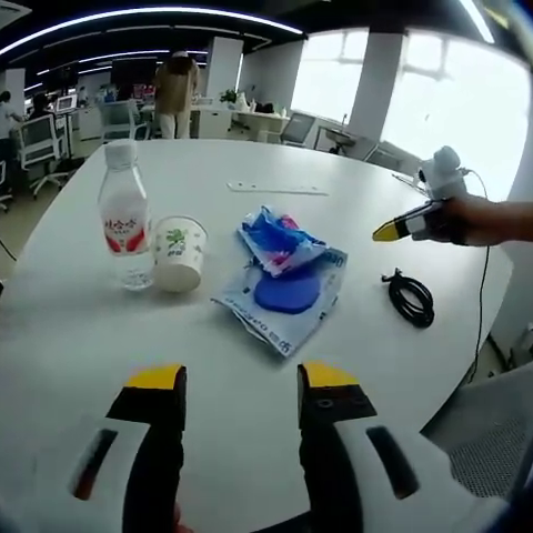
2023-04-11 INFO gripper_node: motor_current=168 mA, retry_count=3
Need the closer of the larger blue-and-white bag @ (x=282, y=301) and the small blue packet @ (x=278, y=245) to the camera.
The larger blue-and-white bag
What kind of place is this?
An office
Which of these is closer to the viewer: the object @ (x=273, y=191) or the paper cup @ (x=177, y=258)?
The paper cup
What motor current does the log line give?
168 mA
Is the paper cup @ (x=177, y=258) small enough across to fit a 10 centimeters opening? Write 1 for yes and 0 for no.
1
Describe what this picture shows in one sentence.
A gripper's two yellow-tipped jaws face a white table holding a clear bottle, a paper cup, blue packaging and a coiled black cable, while a hand on the right holds another yellow-tipped device.
